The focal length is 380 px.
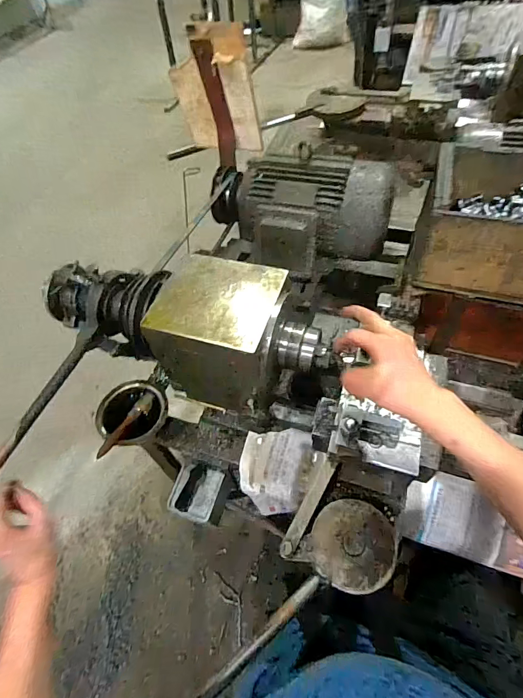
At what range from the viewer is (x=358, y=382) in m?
0.407

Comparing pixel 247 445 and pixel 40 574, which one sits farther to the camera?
pixel 247 445

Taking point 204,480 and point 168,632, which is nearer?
point 204,480

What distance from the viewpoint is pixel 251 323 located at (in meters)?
0.514

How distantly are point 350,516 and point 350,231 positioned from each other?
51.3 centimetres

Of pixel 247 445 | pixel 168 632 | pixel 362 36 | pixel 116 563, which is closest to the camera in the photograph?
pixel 247 445

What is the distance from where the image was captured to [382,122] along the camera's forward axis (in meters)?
1.224

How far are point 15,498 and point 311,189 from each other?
683 millimetres

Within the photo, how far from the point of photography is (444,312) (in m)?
0.737

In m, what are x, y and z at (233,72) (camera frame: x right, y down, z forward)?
(-0.060, -0.593, 0.792)

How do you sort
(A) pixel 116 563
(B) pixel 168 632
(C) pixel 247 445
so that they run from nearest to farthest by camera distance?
1. (C) pixel 247 445
2. (B) pixel 168 632
3. (A) pixel 116 563

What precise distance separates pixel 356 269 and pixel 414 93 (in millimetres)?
607

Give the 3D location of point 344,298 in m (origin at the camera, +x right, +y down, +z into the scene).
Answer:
(0.349, -0.214, 1.591)

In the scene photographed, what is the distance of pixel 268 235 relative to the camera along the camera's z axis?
2.368ft

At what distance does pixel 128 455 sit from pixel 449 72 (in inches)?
65.04

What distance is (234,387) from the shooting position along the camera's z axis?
58.0cm

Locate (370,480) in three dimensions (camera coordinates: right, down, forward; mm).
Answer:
(145, 174, 515)

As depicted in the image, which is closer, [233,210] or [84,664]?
[233,210]

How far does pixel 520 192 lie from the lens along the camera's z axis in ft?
2.233

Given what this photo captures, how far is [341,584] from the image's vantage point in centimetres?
45.1

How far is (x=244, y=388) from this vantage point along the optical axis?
1.887ft

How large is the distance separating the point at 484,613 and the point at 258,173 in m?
0.844

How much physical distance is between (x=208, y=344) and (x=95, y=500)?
1.171m
